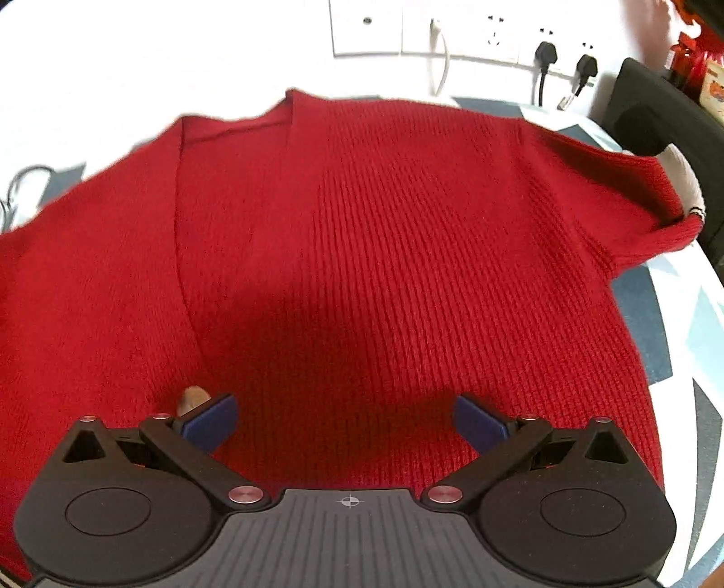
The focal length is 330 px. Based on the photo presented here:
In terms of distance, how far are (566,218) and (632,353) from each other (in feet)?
0.40

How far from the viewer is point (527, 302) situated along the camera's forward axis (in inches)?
7.69

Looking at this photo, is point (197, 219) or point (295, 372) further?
point (197, 219)

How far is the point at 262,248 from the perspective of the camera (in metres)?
0.23

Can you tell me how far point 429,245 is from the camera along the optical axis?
22.3 cm

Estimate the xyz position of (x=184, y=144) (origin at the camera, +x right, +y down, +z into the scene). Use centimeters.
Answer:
(-18.5, -20.5, 32.9)

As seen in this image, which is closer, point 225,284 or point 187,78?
point 225,284

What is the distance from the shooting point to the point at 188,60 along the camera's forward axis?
1.000ft

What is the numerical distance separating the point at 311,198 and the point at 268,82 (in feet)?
0.81

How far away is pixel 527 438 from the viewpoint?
0.08 m

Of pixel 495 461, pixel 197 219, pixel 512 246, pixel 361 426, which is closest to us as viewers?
pixel 495 461

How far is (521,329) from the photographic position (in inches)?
7.30

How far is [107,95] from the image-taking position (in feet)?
1.01

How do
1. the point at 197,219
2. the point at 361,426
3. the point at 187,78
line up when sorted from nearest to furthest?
1. the point at 361,426
2. the point at 197,219
3. the point at 187,78

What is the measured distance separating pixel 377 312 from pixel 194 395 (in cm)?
11.4

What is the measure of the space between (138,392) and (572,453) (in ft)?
0.69

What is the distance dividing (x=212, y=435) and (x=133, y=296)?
166 mm

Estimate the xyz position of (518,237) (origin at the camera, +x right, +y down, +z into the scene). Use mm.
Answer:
(131, -61, 225)

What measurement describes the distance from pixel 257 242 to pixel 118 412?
0.15 metres

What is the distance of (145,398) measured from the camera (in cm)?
17.4

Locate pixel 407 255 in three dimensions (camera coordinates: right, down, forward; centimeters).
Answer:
(4.2, -4.2, 21.9)

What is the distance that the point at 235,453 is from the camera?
0.16 metres
